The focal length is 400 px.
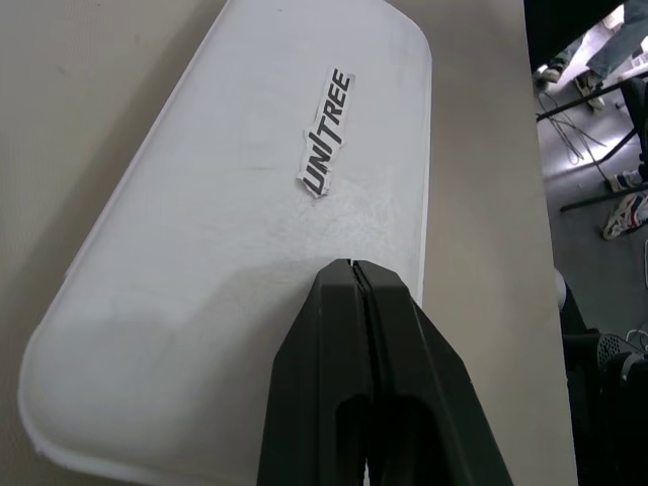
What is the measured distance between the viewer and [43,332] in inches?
2.88

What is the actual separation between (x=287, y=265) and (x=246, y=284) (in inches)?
0.44

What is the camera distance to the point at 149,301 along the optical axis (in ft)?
0.263

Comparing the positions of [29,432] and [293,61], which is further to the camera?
[293,61]

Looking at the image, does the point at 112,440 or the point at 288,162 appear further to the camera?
the point at 288,162

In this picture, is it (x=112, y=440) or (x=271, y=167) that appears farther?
(x=271, y=167)

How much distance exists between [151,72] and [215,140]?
0.050 m

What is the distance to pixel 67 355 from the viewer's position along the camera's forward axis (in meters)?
0.072

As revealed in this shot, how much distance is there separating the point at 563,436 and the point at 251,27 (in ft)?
0.632

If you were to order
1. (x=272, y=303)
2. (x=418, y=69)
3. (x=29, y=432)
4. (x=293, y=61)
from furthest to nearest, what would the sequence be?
(x=418, y=69)
(x=293, y=61)
(x=272, y=303)
(x=29, y=432)

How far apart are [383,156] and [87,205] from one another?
8.6cm

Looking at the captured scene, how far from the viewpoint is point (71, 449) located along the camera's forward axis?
2.68 inches

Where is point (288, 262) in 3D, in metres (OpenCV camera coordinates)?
(-0.008, 0.004, 0.097)

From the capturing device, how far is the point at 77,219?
103 mm

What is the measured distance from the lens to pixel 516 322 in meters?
0.173

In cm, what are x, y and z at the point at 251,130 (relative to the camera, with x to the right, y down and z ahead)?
(-1.9, -3.1, 10.6)

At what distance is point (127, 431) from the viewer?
2.78 inches

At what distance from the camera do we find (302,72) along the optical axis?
123 millimetres

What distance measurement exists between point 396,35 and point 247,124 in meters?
0.088

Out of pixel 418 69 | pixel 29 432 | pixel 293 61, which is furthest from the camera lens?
pixel 418 69

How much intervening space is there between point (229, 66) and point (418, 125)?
69 mm

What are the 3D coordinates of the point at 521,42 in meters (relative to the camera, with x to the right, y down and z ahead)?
(0.148, -0.150, 0.290)

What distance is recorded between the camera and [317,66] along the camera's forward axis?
0.127 metres
